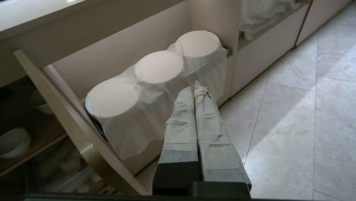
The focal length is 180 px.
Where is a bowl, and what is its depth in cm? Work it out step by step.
Position in the image: (14, 142)
Edges: (15, 128), (15, 158)
Size in the image = 158 - 128 = 30 px
Actual size ~ 11.7 cm
Distance = focal length * actual size / size in the image = 180 * 11.7 / 30 = 70.2 cm
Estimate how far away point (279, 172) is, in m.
0.993
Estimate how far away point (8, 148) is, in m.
0.692
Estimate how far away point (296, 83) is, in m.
1.423
